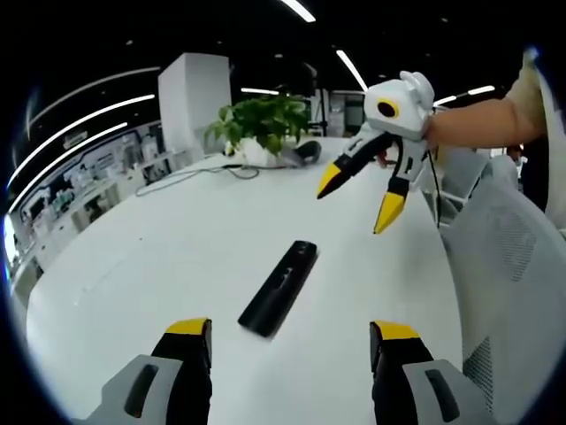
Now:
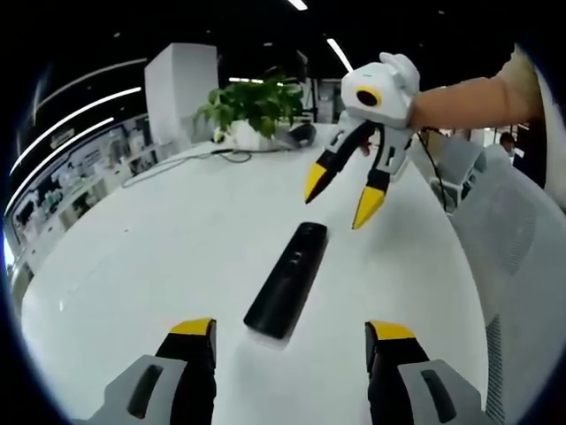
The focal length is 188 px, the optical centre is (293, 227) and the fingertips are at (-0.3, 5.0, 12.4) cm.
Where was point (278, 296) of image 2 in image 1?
[268, 302]
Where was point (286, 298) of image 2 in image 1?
[275, 305]
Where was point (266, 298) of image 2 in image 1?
[259, 303]
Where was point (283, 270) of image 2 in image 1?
[274, 282]
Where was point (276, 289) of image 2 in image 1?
[267, 296]
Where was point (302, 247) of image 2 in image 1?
[293, 263]
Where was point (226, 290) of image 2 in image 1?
[227, 296]
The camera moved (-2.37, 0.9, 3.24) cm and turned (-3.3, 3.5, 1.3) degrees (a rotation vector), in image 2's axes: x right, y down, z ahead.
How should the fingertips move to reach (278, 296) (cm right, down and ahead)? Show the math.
Same point in image 1: (268, 302)
Lens distortion: small
With the camera's turn undone = (268, 302) rotated by (3.3, -3.5, -1.3) degrees = (258, 291)
Shift in x = 258 - 278 = -20 px
Pixels from centre = 258 - 293 = -35 px
Depth = (focal length · move right - pixels from centre · move ahead) / shift = (188 · (-2.37) - (-35) · 3.24) / (-20) = (-445.56 - (-113.4)) / (-20) = -332.16 / (-20) = 16.6 cm
Right of the camera ≈ -1.4 cm
Down from the camera ≈ 6.3 cm
From the fingertips = (right, down, depth) - fingertips = (-1.4, 6.3, 16.6) - (-0.3, 5.0, 12.4) = (-1.1, 1.3, 4.2) cm
Between the fingers? no
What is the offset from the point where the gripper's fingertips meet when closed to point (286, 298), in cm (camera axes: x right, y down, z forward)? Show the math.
Same point in image 1: (275, 305)
Lens distortion: small
With the camera's turn undone = (275, 305) rotated by (3.3, -3.5, -1.3) degrees = (265, 294)
Shift in x = 265 - 286 = -21 px
Pixels from centre = 265 - 293 = -28 px
Depth = (focal length · move right - pixels from centre · move ahead) / shift = (188 · (-2.37) - (-28) · 3.24) / (-21) = (-445.56 - (-90.72)) / (-21) = -354.84 / (-21) = 16.9 cm
Right of the camera ≈ -0.6 cm
Down from the camera ≈ 6.7 cm
From the fingertips = (right, down, depth) - fingertips = (-0.6, 6.7, 16.9) - (-0.3, 5.0, 12.4) = (-0.3, 1.7, 4.5) cm
Between the fingers? no
